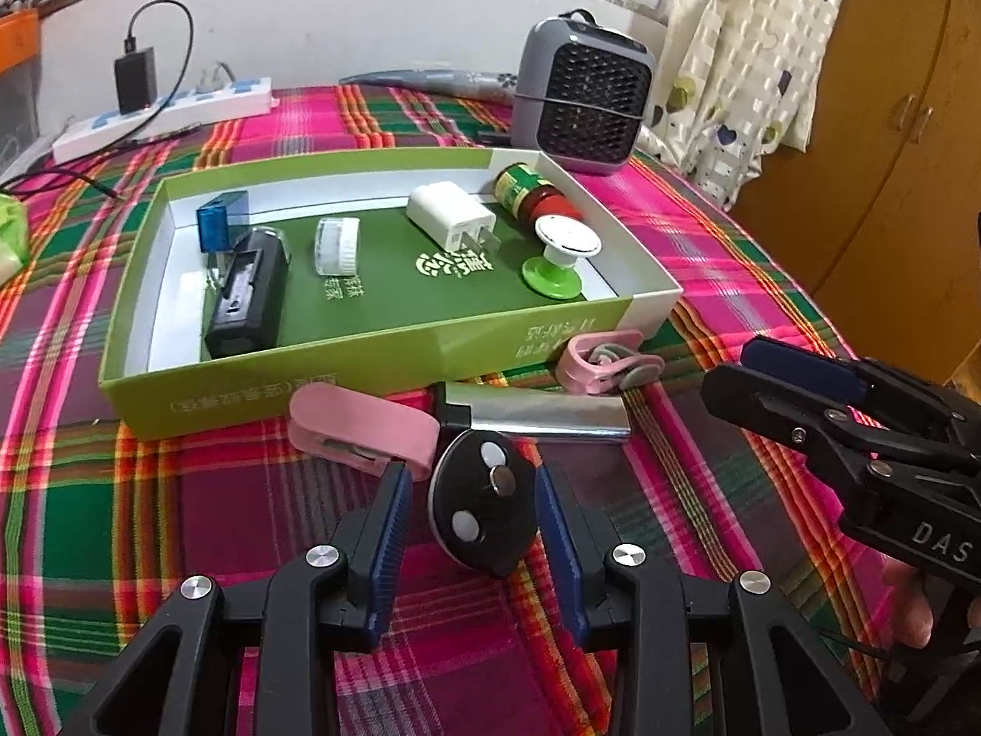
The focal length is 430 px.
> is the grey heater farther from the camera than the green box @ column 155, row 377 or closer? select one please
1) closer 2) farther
2
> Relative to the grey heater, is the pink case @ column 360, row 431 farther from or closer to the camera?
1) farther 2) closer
2
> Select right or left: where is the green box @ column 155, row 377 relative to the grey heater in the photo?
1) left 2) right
1
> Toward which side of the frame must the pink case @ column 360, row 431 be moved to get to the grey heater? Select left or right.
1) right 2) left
1
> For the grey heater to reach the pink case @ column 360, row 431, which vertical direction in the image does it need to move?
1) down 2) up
1
